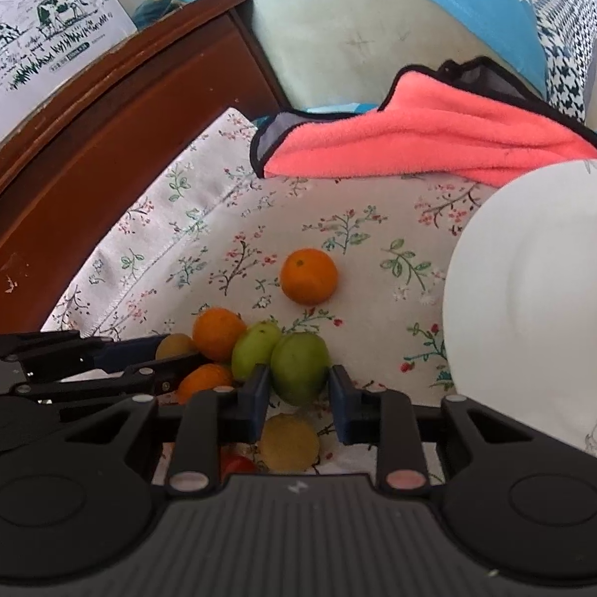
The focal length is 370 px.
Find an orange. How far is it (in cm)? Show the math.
Location: (308, 276)
Endpoints: (280, 276), (338, 276)
Apparent span = 338 - 280 = 58 px
Physical span: about 3.3 cm
Distance = focal length * physical span / apparent span = 370 * 3.3 / 58 = 21.1 cm
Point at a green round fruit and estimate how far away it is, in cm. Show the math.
Location: (253, 350)
Endpoints: (232, 372), (277, 327)
Apparent span = sqrt((277 - 232)^2 + (372 - 327)^2) = 64 px
Physical span: about 3.2 cm
Distance = focal length * physical span / apparent span = 370 * 3.2 / 64 = 18.5 cm
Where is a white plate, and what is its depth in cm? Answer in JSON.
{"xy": [542, 319], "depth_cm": 14.3}
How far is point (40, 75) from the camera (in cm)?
25.9
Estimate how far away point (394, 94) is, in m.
0.27
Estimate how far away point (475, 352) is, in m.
0.14
